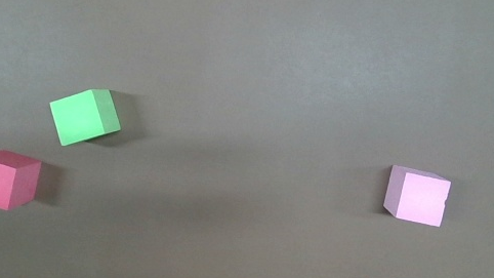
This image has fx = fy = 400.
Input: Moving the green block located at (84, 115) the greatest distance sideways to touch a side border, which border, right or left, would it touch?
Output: Right
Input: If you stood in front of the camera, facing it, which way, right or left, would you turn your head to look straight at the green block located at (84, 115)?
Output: Right
